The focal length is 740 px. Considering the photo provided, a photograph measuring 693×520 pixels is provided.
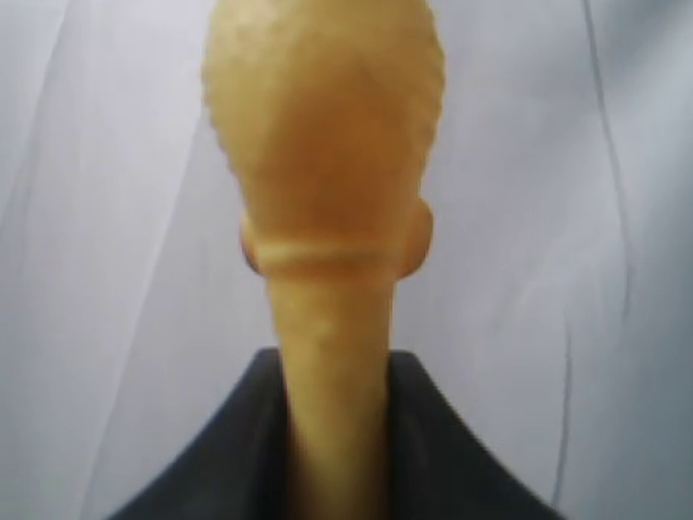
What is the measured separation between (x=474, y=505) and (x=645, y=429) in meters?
0.46

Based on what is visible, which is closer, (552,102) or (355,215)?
(355,215)

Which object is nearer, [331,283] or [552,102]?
[331,283]

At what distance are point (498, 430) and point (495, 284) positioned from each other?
3.66 inches

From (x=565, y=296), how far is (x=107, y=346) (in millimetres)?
306

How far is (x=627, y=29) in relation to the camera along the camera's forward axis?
20.65 inches

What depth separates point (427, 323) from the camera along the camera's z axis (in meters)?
0.49

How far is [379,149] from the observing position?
9.3 cm

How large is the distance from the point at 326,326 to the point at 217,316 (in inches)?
15.89

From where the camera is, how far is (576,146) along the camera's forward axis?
1.692ft

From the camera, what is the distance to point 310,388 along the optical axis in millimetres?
98

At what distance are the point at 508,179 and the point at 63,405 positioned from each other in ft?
1.09

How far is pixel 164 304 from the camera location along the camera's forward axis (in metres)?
0.49

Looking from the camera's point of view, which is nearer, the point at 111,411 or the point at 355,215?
the point at 355,215

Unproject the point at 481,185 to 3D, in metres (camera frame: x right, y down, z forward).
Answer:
(0.093, -0.051, 0.507)

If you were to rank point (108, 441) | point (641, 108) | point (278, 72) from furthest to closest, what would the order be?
point (641, 108) → point (108, 441) → point (278, 72)

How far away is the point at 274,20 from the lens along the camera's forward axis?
0.09 m

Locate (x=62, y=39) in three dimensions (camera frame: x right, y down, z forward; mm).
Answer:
(-204, -158, 520)

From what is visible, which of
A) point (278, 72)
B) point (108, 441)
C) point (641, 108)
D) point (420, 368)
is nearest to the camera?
point (278, 72)

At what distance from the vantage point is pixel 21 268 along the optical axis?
0.50m

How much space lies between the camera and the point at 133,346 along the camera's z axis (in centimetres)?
49.2

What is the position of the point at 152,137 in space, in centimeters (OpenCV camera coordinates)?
(-13.5, -8.5, 50.7)

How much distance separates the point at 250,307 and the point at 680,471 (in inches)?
11.52
